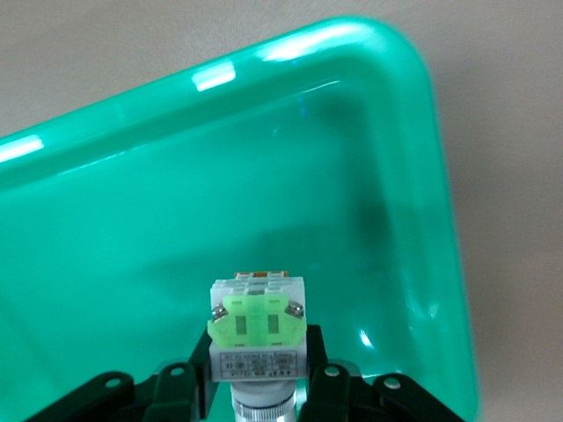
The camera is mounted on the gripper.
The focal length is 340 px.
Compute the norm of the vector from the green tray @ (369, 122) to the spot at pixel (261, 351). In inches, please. 5 in.
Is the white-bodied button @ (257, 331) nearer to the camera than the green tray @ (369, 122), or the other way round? The white-bodied button.
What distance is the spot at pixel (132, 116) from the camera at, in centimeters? 16 cm.
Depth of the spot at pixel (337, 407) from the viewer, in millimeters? 92 mm.
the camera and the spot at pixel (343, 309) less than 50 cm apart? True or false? True.
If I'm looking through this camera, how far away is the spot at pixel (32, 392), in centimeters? 26 cm.
